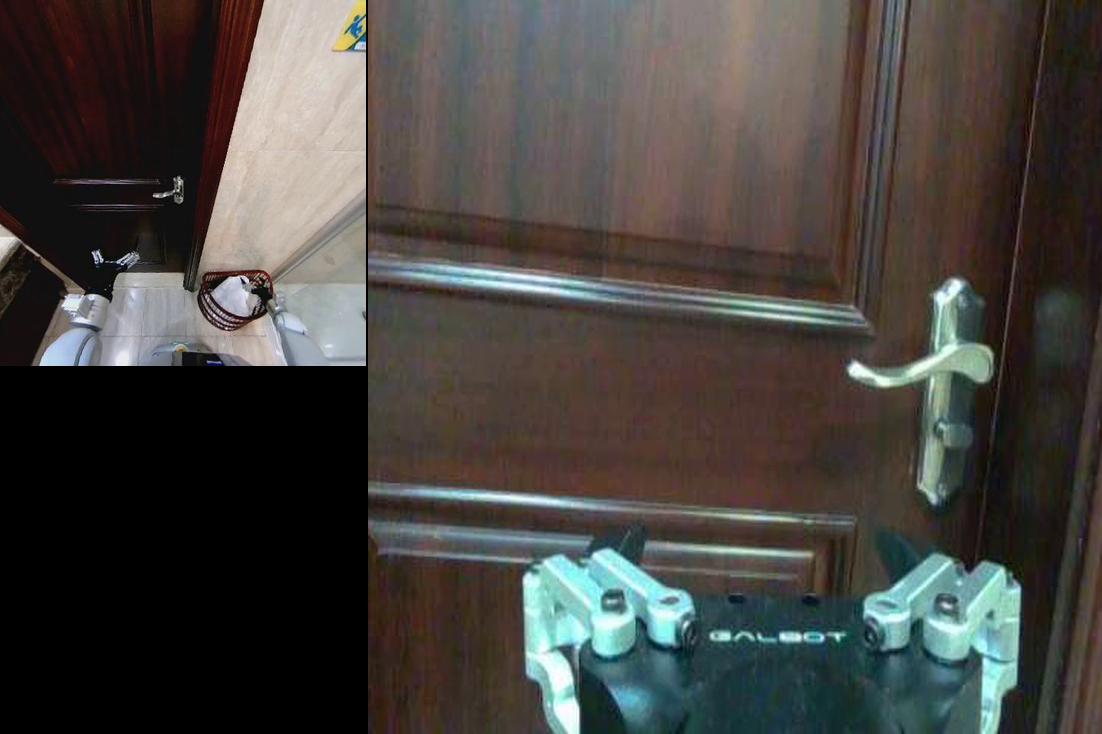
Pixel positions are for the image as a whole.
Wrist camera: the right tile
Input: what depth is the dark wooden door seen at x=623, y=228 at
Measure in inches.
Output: 15.5 in
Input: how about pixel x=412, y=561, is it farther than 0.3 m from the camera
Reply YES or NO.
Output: YES
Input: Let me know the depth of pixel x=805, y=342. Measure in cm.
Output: 41.5 cm
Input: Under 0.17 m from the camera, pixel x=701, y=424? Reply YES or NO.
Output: NO
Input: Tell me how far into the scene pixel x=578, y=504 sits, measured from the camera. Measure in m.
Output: 0.417 m
